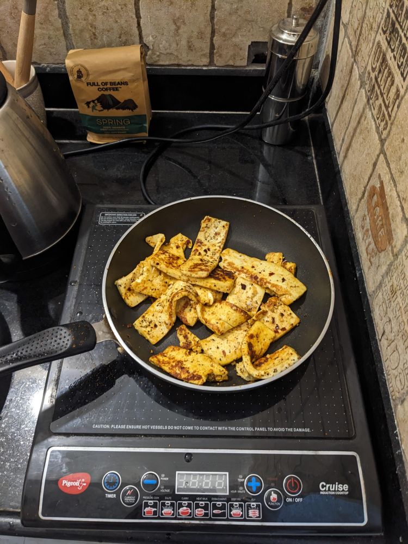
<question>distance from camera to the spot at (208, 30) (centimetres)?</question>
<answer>64.4</answer>
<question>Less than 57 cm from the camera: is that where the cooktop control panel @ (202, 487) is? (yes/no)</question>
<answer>Yes</answer>
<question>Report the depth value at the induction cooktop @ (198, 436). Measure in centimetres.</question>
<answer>44.8</answer>
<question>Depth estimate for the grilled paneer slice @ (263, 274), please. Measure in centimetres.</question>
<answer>53.6</answer>
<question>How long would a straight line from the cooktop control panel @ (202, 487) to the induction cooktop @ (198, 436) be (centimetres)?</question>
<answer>4.1</answer>
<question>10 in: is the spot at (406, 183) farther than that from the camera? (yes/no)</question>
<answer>Yes</answer>
